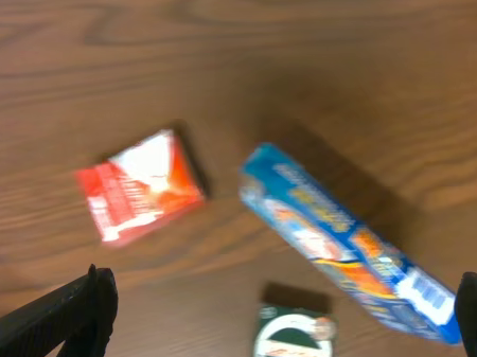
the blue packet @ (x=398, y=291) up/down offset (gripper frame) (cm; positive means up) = -8
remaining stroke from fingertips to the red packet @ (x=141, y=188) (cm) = 18
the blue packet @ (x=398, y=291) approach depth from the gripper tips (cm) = 9
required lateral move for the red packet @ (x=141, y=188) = left
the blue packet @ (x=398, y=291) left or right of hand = right
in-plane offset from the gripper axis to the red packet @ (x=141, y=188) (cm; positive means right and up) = (-12, -6)
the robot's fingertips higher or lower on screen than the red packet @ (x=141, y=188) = lower
